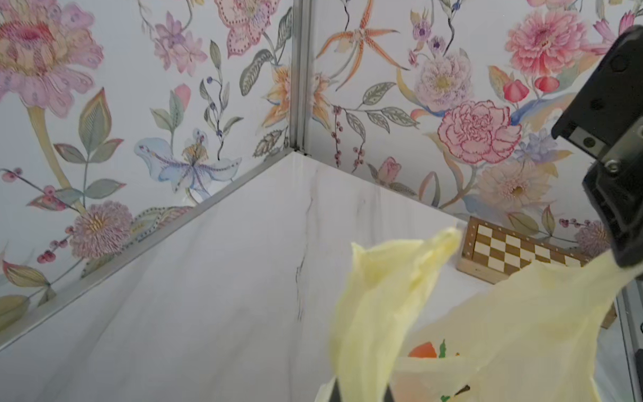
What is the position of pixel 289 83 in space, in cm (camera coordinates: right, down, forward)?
(-7.0, -26.4, 84.7)

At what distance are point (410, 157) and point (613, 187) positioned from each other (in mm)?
657

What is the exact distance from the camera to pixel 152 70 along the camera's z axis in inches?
22.27

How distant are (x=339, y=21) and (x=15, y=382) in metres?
0.72

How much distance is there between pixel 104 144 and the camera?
1.801 feet

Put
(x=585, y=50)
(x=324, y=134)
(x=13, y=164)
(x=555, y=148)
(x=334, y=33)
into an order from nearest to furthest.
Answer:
(x=13, y=164), (x=585, y=50), (x=555, y=148), (x=334, y=33), (x=324, y=134)

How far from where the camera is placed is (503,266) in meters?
0.58

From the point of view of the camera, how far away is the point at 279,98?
2.750ft

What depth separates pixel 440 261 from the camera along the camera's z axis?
8.4 cm

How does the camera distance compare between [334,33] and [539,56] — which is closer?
[539,56]

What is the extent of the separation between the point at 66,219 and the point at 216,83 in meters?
0.31

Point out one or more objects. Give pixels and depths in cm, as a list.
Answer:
- chessboard (515,250): 60.2 cm

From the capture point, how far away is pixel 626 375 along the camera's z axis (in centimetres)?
46.9

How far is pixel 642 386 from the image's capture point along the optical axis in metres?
0.45

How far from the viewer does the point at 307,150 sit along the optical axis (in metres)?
0.95

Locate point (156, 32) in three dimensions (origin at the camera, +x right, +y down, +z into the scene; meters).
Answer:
(-0.239, -0.235, 0.544)

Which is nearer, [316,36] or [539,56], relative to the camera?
[539,56]

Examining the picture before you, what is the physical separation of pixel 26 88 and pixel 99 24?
0.11m
